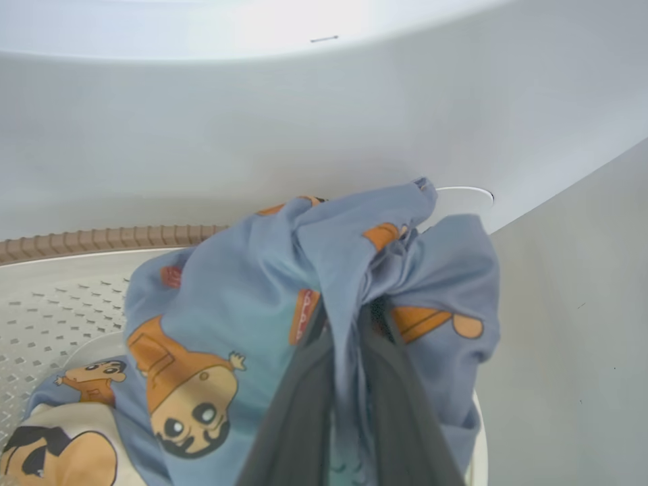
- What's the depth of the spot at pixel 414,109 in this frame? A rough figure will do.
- 15 cm.
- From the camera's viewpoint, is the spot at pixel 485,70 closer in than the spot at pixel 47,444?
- Yes.
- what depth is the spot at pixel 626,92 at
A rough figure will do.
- 14 cm.
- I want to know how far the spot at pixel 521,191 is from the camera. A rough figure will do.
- 26 cm.
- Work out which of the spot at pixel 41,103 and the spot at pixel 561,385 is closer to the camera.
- The spot at pixel 41,103.
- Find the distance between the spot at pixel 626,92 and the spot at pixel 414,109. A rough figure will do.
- 11 cm.
